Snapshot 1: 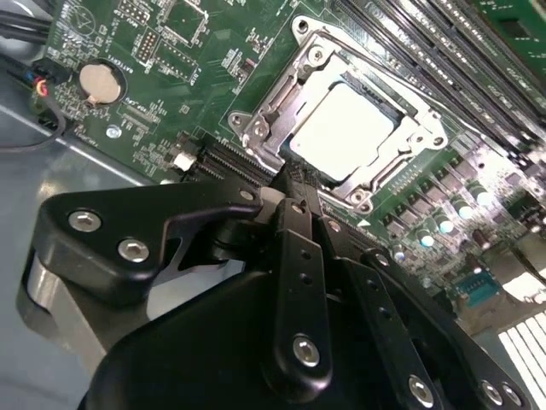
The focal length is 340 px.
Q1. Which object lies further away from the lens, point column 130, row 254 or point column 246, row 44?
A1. point column 246, row 44

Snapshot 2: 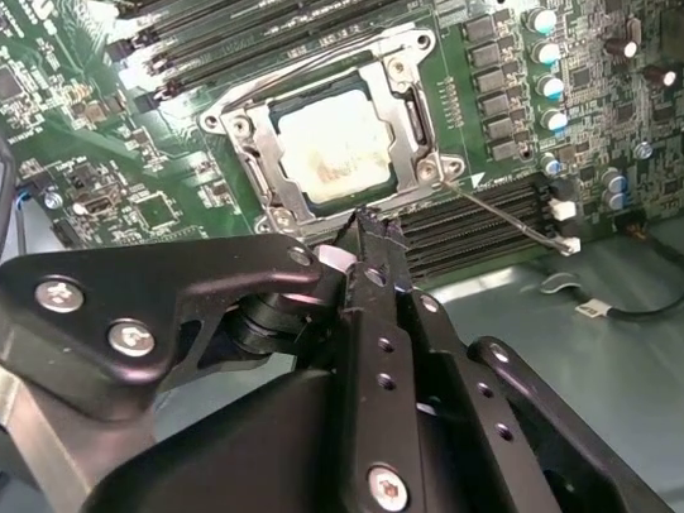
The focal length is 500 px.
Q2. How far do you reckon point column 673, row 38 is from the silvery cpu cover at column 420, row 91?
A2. about 9.7 centimeters

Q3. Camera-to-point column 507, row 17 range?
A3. about 19.6 centimeters

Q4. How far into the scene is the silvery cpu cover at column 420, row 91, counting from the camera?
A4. about 20.5 centimeters

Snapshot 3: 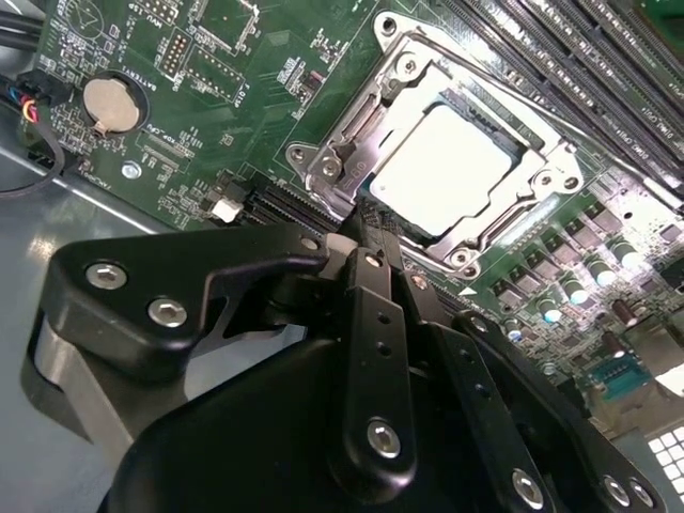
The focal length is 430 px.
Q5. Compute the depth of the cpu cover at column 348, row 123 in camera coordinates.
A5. about 15.3 centimeters

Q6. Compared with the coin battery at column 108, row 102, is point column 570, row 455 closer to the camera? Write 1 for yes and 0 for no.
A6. 1

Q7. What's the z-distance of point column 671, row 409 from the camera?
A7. about 20.0 centimeters

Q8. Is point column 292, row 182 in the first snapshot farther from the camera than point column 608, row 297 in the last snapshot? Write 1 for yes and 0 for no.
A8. 0

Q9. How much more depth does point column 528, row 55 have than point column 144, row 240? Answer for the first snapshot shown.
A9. about 7.2 centimeters

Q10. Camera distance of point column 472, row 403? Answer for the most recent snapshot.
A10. about 7.8 centimeters

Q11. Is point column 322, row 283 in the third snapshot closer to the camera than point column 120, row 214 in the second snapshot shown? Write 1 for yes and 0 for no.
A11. 1

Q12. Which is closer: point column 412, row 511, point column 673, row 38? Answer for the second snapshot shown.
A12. point column 412, row 511

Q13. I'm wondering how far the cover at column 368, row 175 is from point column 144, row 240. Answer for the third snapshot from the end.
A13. about 14.4 centimeters

